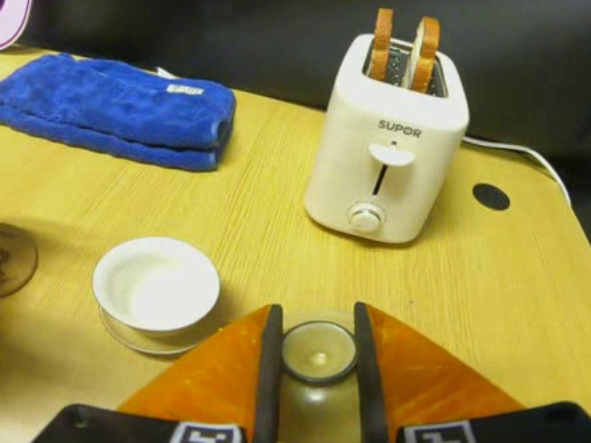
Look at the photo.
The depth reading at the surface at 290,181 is forty-nine centimetres.
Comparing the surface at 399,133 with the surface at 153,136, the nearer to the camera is the surface at 399,133.
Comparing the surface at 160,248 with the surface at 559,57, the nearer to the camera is the surface at 160,248.
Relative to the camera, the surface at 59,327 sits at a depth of thirty centimetres.
